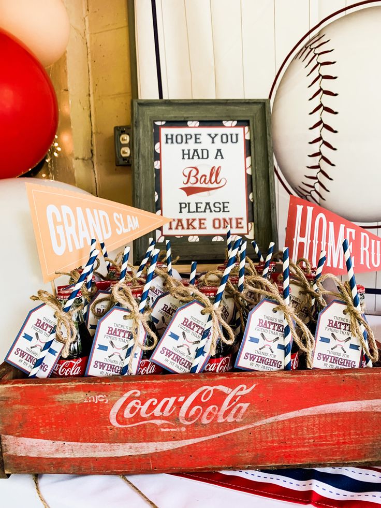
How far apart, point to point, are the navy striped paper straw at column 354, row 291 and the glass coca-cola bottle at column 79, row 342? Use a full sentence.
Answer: The vector from the navy striped paper straw at column 354, row 291 to the glass coca-cola bottle at column 79, row 342 has a length of 35.2 centimetres.
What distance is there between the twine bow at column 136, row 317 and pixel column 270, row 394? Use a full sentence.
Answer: The Euclidean distance from the twine bow at column 136, row 317 to pixel column 270, row 394 measures 17.8 centimetres.
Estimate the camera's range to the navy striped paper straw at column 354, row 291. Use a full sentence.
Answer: The camera sees the navy striped paper straw at column 354, row 291 at a depth of 57.0 centimetres.
